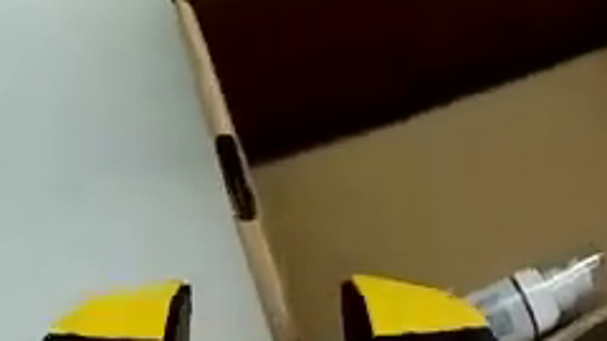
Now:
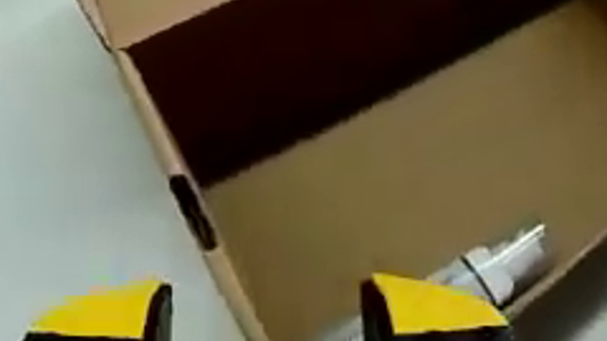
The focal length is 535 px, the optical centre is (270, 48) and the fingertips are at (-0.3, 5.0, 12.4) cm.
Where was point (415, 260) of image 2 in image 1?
[461, 274]
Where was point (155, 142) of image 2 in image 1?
[206, 99]
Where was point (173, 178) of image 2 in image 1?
[219, 137]
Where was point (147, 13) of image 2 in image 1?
out of view
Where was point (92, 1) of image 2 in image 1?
out of view
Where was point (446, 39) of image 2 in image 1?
[519, 50]
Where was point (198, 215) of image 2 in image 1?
[240, 184]
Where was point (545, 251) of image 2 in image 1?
[596, 283]
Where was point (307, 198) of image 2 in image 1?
[353, 192]
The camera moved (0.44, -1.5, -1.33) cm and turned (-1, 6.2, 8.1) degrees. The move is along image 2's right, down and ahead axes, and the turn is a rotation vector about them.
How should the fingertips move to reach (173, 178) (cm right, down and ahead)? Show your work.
In image 1: (219, 137)
Lens distortion: small
Corrected for the turn = (219, 137) rotated by (1, -6.2, -8.1) degrees = (173, 139)
Shift in y = 139 - 178 = -39 px
Pixels from centre = 139 - 48 = 91 px
Depth = (focal length * move down - pixels from centre * move ahead) / shift = (535 * (-1.5) - 91 * (-1.33)) / (-39) = (-802.5 - (-121.03)) / (-39) = -681.47 / (-39) = 17.5 cm
Right of the camera ≈ -3.3 cm
Down from the camera ≈ 4.4 cm
From the fingertips = (right, down, depth) - fingertips = (-3.3, 4.4, 17.5) - (-0.3, 5.0, 12.4) = (-3.0, -0.6, 5.1) cm
Is that point where the fingertips would close? no
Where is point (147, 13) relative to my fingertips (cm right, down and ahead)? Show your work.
In image 1: out of view, so can't triangulate
Depth by eye ≈ 23.1 cm
Right of the camera = (x - centre x) * depth / focal length = (147 - 270) * 23.1 / 535 = -5.3 cm
Down from the camera = (y - centre y) * depth / focal length = (13 - 48) * 23.1 / 535 = -1.5 cm
From the fingertips = (right, down, depth) - fingertips = (-5.3, -1.5, 23.1) - (-0.3, 5.0, 12.4) = (-5.0, -6.5, 10.7) cm
Is that point where the fingertips would close? no
